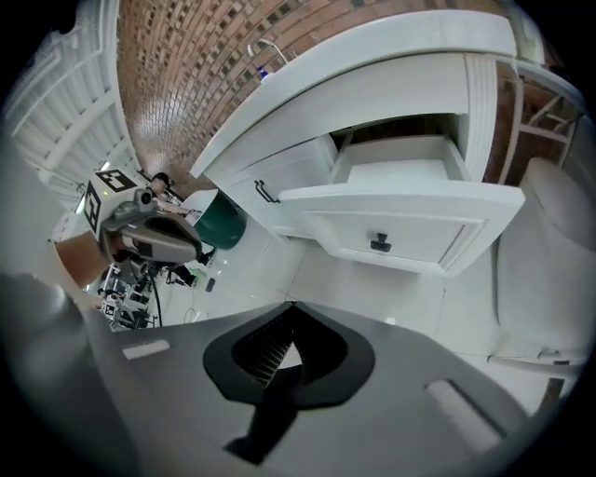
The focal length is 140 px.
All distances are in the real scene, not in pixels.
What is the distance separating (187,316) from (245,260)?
1108mm

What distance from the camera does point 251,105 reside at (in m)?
0.226

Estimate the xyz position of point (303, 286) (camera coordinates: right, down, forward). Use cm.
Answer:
(3.0, 32.2, 82.2)

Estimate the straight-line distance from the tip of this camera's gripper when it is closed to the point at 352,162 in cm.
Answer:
32.8

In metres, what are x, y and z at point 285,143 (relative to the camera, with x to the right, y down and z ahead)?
(-0.033, -0.234, 0.332)

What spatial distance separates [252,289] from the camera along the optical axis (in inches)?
39.73

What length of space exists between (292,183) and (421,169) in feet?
1.191

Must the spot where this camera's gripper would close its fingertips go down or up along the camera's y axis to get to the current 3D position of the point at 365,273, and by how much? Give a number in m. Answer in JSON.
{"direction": "down", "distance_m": 0.156}

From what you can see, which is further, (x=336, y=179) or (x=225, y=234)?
(x=225, y=234)

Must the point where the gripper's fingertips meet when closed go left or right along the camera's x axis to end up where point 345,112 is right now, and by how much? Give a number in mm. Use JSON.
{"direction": "right", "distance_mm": 96}

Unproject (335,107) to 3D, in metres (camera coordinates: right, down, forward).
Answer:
(0.070, -0.236, 0.207)

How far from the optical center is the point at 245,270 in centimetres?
116.2

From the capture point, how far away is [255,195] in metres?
0.639

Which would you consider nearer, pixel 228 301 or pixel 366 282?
pixel 366 282

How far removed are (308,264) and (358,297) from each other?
36.2 centimetres

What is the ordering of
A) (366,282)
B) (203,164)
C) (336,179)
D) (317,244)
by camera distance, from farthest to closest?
(317,244), (366,282), (203,164), (336,179)

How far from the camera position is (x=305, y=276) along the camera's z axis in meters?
0.849

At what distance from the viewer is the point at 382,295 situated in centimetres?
58.1

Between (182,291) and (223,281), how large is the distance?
1.059m

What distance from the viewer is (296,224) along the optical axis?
2.386 feet

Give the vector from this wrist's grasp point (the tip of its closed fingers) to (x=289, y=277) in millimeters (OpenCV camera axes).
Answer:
(-53, 238, 801)

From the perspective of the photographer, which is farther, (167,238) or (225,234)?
(225,234)

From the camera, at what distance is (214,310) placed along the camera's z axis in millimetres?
1097

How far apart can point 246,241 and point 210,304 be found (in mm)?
725

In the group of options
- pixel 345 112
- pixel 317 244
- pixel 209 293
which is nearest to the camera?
pixel 345 112

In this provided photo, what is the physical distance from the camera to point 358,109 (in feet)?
0.630

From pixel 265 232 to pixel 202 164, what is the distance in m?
0.827
